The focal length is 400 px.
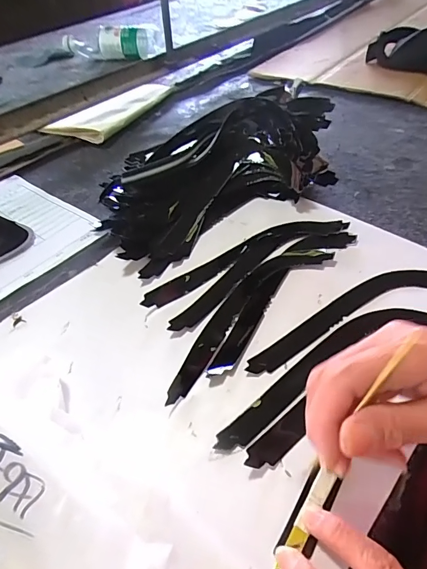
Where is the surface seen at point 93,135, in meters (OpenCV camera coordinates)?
(-0.180, -0.225, 0.608)

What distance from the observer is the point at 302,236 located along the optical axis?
411mm

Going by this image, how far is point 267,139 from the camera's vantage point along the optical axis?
437mm

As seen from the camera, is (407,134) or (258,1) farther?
(258,1)

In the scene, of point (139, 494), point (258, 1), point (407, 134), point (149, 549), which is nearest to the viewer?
point (149, 549)

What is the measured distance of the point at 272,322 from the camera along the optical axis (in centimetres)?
33.9

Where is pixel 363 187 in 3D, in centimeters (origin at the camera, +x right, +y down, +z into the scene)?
(17.6, -11.4, 47.3)

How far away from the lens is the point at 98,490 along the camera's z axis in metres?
0.23

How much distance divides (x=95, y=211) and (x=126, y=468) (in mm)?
322

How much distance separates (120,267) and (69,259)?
6.1 cm

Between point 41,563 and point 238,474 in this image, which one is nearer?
point 41,563

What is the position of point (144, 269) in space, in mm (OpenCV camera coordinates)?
(-67, -14, 392)

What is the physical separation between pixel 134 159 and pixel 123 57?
620mm

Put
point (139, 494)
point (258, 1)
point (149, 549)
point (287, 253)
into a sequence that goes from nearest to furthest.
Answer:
point (149, 549) < point (139, 494) < point (287, 253) < point (258, 1)

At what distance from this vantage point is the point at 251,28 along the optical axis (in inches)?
33.70

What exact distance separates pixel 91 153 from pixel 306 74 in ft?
1.36

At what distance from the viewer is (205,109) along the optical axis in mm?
700

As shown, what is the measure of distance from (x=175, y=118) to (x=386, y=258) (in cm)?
44.4

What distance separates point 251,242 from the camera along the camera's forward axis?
0.41 meters

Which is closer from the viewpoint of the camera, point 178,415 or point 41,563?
point 41,563

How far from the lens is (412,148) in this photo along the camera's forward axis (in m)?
0.53

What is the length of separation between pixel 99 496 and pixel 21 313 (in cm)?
20.3

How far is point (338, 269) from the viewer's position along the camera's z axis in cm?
38.1
